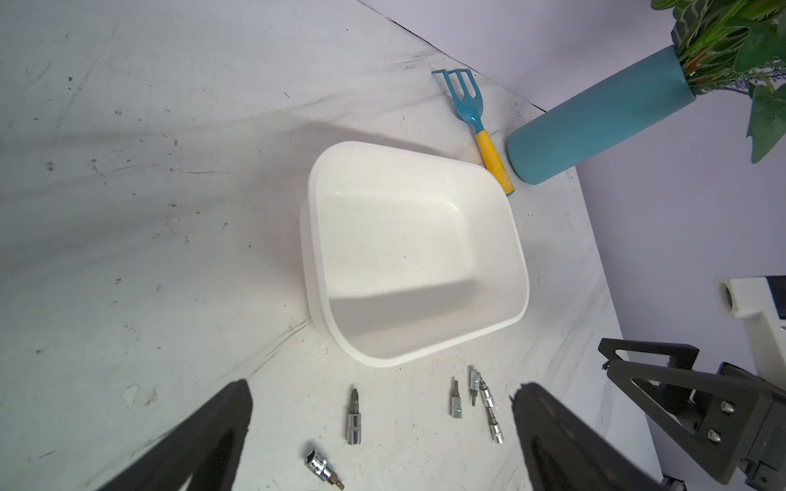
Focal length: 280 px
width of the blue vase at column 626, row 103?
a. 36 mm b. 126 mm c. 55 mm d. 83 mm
d
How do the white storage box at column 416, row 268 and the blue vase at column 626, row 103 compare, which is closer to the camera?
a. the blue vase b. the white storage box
b
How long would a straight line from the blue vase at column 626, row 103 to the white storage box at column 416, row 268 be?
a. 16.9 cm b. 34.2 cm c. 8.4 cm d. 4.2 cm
b
